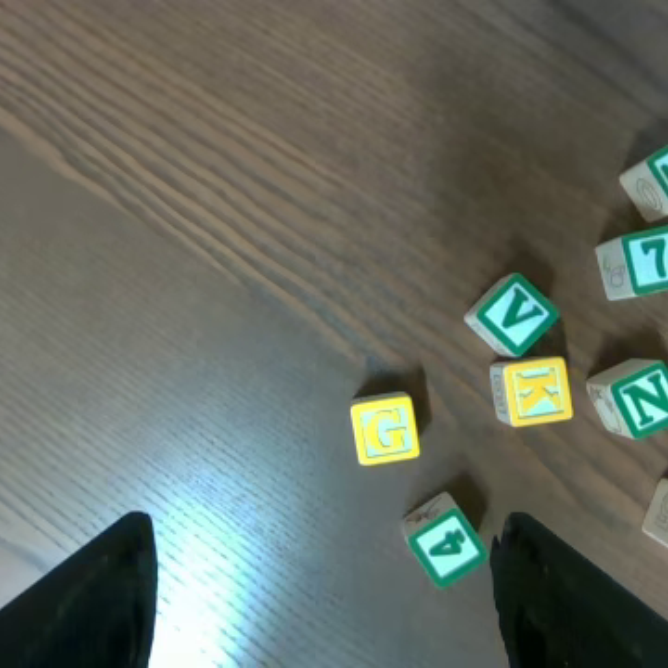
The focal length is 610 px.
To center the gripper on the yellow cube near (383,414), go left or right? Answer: Right.
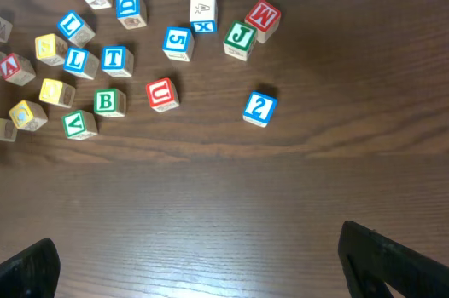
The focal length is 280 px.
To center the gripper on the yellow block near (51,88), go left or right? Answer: Left.
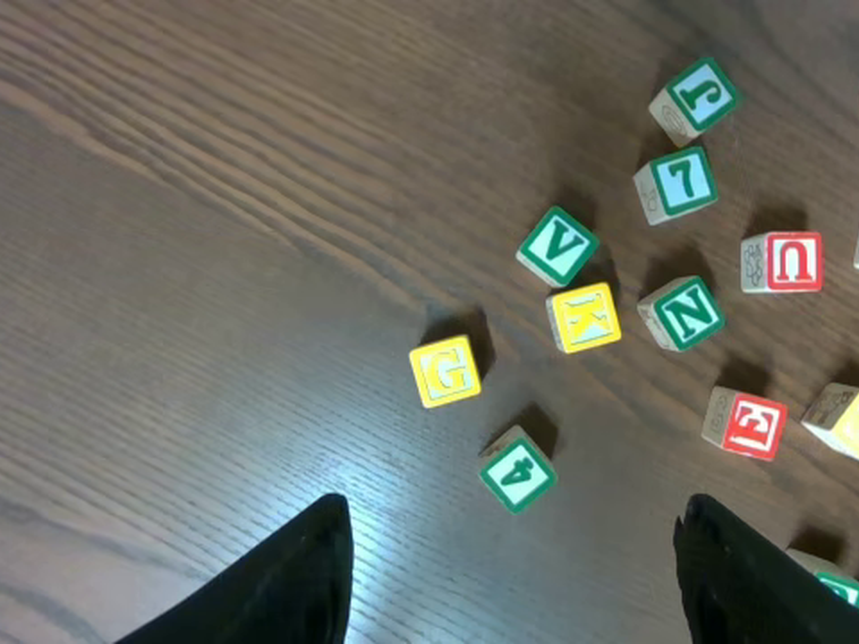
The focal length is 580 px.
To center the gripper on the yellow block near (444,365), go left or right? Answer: Left.
